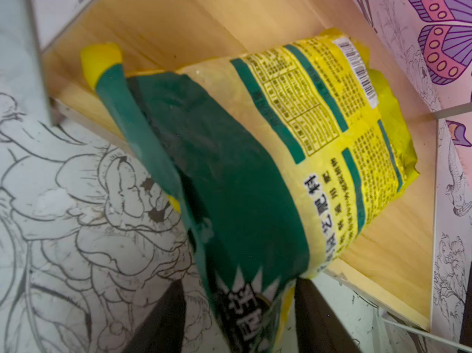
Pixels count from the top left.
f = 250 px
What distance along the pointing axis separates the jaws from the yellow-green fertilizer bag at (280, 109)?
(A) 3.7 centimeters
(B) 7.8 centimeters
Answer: A
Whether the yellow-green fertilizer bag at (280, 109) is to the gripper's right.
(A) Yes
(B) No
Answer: A
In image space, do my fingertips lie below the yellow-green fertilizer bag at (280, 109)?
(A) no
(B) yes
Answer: B
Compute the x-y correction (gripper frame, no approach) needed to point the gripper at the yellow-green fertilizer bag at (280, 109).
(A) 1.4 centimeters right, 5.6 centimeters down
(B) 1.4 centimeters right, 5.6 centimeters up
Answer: B
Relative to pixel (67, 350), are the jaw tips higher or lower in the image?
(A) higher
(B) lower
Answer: A
